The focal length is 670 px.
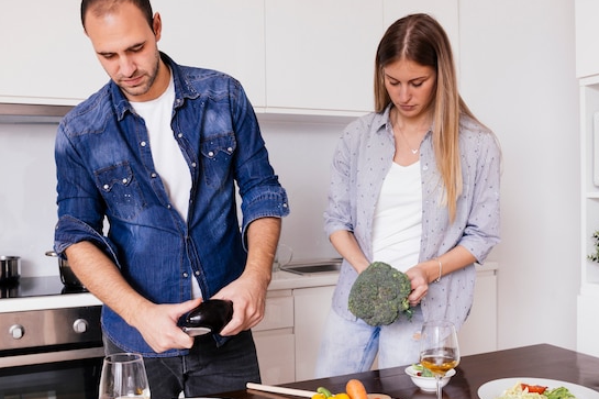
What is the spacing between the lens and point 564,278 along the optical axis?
3.02m

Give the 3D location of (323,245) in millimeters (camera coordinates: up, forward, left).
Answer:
(-234, 3375, -122)

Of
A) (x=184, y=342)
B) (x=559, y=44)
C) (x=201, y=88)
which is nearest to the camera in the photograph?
(x=184, y=342)

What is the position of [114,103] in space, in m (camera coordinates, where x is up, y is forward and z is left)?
(0.24, 1.66, 0.46)

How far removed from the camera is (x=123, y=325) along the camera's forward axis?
1652mm

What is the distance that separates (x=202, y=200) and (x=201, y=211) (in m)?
0.03

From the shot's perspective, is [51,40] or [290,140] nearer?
[51,40]

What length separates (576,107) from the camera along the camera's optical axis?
2932mm

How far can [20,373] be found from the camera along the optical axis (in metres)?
2.38

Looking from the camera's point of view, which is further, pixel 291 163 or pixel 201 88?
pixel 291 163

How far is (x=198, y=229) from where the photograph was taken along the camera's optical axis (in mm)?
1663

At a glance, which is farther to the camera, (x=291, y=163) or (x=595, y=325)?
(x=291, y=163)

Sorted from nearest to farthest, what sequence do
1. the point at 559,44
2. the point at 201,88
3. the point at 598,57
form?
the point at 201,88
the point at 598,57
the point at 559,44

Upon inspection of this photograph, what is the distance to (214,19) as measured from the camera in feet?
9.17

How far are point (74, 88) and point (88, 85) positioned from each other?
56mm

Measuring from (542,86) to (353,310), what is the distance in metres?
1.79

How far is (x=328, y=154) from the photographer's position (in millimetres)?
3416

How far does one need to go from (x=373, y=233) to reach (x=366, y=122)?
351mm

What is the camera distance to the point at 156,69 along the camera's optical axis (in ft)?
5.24

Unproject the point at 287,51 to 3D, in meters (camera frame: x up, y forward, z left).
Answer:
(0.65, 2.92, 0.05)

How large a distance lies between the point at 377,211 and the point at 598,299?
42.0 inches

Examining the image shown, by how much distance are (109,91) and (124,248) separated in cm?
40

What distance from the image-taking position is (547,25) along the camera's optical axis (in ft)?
9.88
